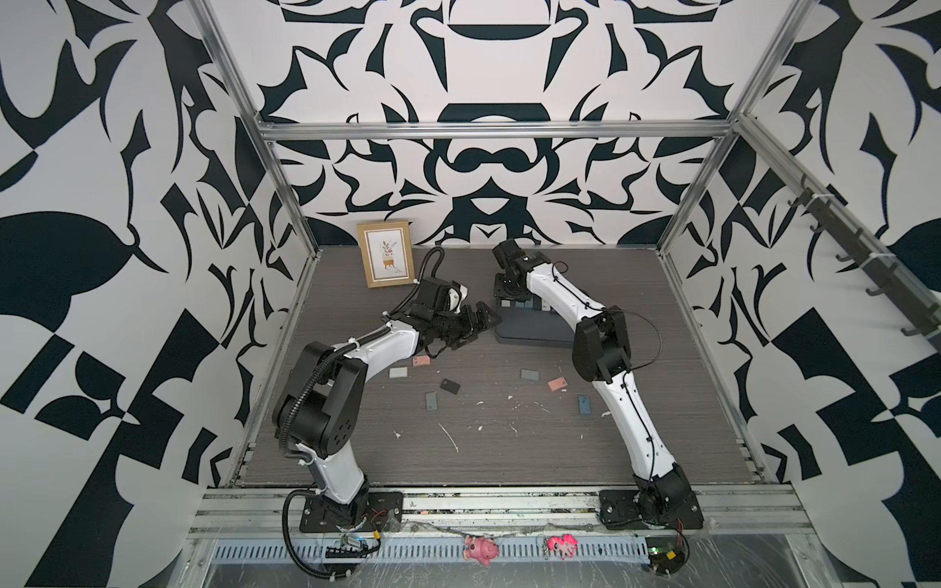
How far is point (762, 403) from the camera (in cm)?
90.4
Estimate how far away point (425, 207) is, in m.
1.142
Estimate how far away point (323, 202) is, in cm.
112.6
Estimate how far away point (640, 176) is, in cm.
107.4
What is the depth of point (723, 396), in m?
0.956
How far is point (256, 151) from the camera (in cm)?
96.6
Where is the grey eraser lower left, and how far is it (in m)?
(431, 398), 0.901 m
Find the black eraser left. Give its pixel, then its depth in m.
(450, 386), 0.930 m
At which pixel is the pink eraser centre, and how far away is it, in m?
(559, 382), 0.927 m
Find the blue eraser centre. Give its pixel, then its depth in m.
(583, 401), 0.895 m
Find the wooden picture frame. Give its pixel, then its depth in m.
(388, 254), 1.081 m
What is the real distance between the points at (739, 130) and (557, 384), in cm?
75.6
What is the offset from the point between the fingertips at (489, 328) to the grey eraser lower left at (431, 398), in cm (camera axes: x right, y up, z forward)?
-14.1, -16.9, 0.1
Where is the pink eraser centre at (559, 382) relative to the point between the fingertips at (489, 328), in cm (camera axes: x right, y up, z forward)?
17.7, -13.9, 2.8
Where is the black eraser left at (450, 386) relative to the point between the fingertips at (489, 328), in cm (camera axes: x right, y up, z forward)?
-9.7, -14.8, 3.1
